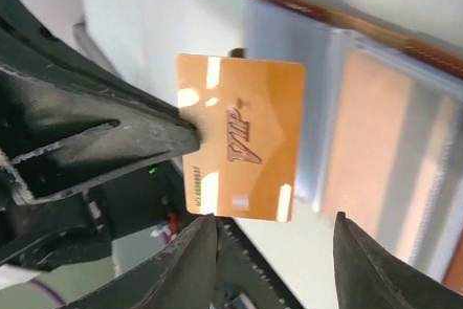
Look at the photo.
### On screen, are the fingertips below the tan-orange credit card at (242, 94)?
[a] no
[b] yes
b

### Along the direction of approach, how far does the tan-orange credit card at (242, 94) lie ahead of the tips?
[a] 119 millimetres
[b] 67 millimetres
b

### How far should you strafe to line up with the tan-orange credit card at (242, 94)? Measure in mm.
left by 14 millimetres

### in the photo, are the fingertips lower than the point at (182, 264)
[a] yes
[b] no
b

